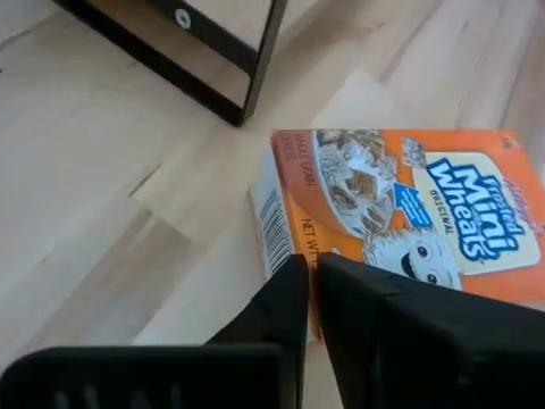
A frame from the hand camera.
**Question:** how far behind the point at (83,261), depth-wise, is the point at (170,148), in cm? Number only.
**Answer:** 2.5

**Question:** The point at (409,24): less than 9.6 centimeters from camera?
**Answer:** no

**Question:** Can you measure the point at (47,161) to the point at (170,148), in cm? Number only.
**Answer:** 4.2

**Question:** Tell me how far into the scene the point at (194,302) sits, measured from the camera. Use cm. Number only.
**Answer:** 11.6

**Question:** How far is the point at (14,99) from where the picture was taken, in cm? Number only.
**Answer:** 13.2

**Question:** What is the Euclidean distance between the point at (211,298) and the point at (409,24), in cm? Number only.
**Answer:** 17.4

